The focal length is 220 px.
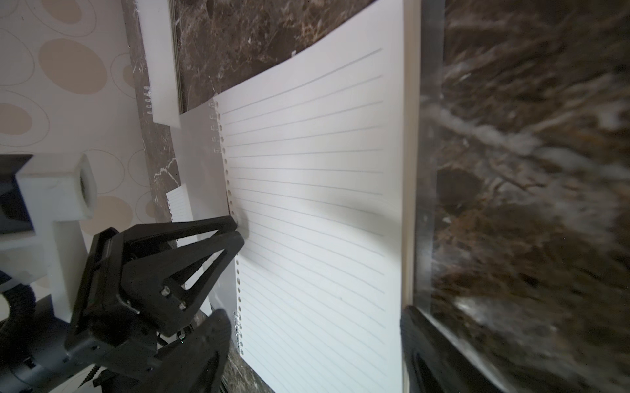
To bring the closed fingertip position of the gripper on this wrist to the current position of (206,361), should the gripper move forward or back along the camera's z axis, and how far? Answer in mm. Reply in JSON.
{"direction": "back", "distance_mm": 17}

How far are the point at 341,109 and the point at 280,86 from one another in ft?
0.180

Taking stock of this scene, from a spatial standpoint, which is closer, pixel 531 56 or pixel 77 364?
pixel 531 56

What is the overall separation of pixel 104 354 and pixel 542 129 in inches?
8.94

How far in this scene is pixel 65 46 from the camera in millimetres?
486

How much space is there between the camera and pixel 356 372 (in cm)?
13.4

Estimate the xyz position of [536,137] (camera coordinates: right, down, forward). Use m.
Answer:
(0.068, -0.016, 0.067)

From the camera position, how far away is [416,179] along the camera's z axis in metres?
0.094

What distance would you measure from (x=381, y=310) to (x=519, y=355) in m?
0.053

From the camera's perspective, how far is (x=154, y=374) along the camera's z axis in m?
0.061

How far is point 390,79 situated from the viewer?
0.311 ft

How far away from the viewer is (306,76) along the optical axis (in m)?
0.128

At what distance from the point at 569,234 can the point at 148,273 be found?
208 mm

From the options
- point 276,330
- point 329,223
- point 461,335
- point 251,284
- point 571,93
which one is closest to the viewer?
point 571,93

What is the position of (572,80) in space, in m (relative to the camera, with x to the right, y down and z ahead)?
(0.071, -0.029, 0.061)

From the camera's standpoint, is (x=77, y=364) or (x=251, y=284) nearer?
(x=77, y=364)

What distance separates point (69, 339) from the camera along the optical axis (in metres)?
0.122

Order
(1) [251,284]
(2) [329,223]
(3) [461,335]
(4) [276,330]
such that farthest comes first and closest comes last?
(1) [251,284] → (4) [276,330] → (2) [329,223] → (3) [461,335]

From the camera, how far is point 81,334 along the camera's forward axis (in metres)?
0.122

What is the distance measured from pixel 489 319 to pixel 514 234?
0.032 meters

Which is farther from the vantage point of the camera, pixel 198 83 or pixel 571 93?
pixel 198 83

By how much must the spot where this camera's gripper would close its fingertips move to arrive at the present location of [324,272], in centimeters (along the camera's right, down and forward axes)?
(0.7, -0.5, 4.5)

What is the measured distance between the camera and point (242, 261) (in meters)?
0.223

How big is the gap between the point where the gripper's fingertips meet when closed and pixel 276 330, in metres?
0.122

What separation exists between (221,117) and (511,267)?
229 mm

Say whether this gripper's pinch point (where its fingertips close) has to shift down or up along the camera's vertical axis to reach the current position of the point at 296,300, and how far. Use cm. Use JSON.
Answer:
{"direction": "down", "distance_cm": 2.4}

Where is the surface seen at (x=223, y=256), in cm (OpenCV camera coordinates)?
(-7.7, 5.0, 18.8)
